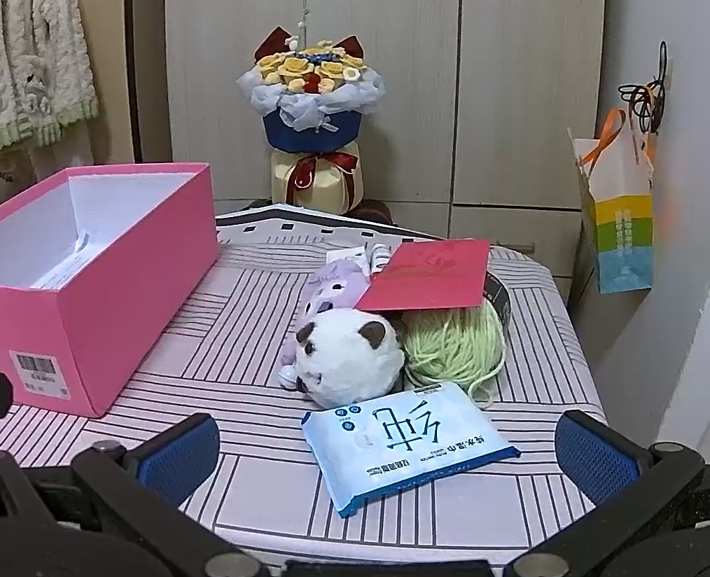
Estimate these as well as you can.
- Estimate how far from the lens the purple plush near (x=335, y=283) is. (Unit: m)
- 0.446 m
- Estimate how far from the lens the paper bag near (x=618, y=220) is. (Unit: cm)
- 78.9 cm
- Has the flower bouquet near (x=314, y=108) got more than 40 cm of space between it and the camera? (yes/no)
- Yes
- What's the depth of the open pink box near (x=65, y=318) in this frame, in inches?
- 12.2 in
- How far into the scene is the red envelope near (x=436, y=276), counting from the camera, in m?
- 0.412 m
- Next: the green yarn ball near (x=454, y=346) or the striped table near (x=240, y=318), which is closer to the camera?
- The green yarn ball
